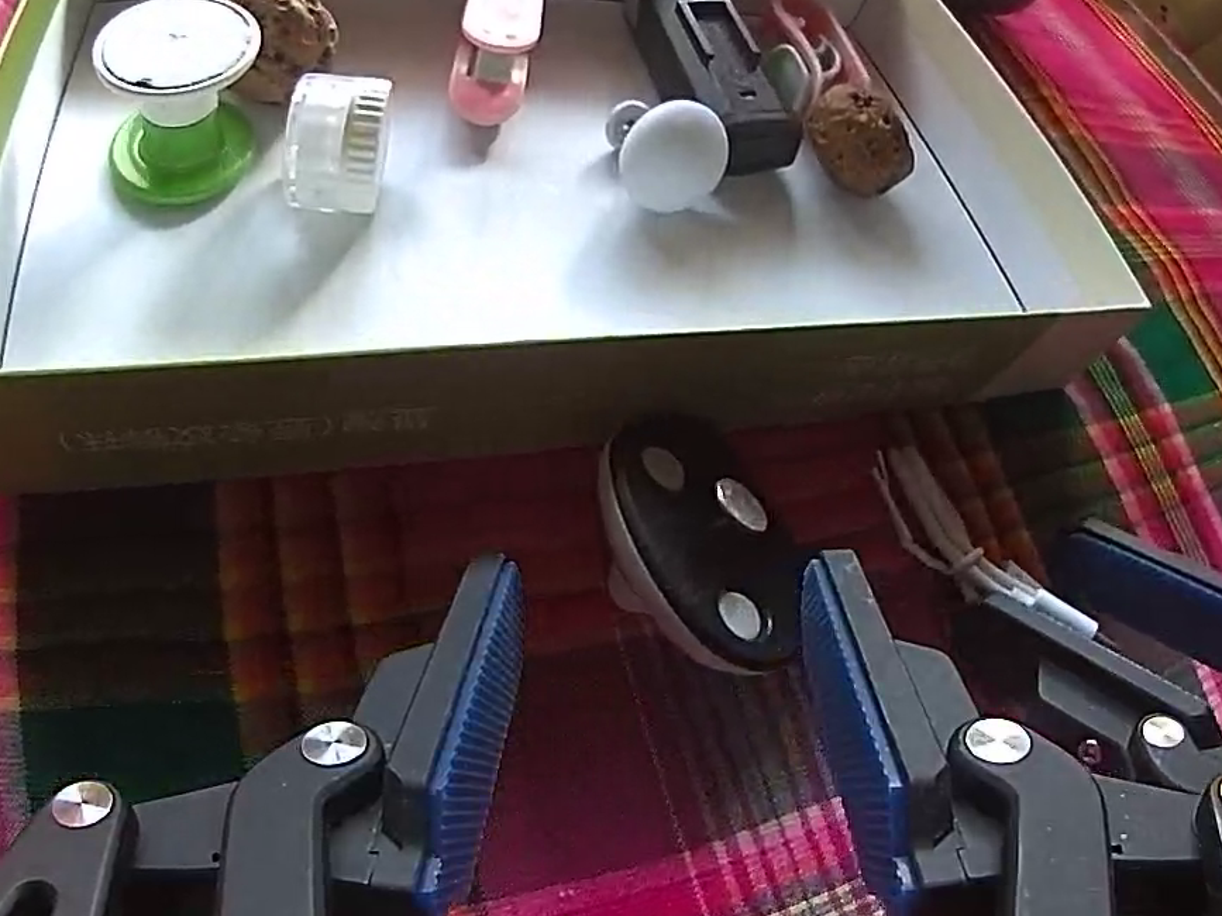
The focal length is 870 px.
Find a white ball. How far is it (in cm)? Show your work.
Pixel: (678, 144)
Endpoints: (673, 99), (673, 212)
Size in pixels = 212 - 99 = 113 px
Actual size ~ 2.5 cm
Distance = focal length * actual size / size in pixels = 870 * 2.5 / 113 = 19.2 cm
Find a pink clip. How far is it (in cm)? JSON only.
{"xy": [506, 4], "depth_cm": 18.6}
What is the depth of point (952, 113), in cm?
23.5
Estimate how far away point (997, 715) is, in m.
0.148
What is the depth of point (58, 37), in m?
0.154
